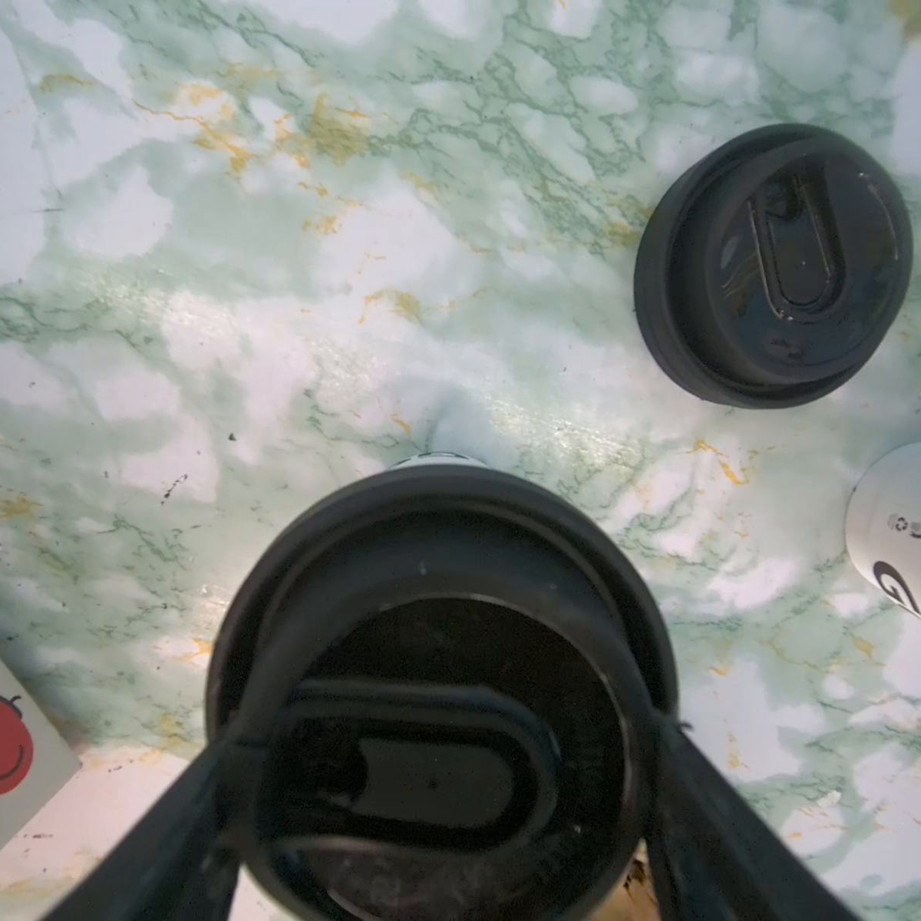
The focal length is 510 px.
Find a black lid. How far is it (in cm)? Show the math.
Pixel: (777, 241)
Edges: (663, 199), (881, 338)
Span in pixels = sqrt((881 - 663)^2 + (338 - 199)^2) = 259 px
Physical span: about 8.3 cm
Depth = focal length * physical span / span in pixels = 510 * 8.3 / 259 = 16.3 cm
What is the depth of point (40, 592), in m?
0.20
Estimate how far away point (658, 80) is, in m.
0.18
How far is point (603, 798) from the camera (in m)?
0.08
